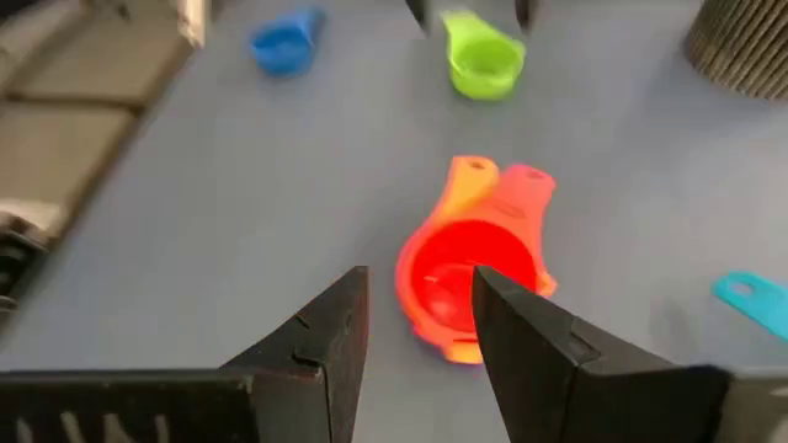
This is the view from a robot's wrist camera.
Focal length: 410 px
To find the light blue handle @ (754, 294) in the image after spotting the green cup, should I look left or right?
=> right
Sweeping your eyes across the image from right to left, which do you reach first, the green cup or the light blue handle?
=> the light blue handle
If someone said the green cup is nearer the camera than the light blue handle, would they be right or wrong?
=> wrong
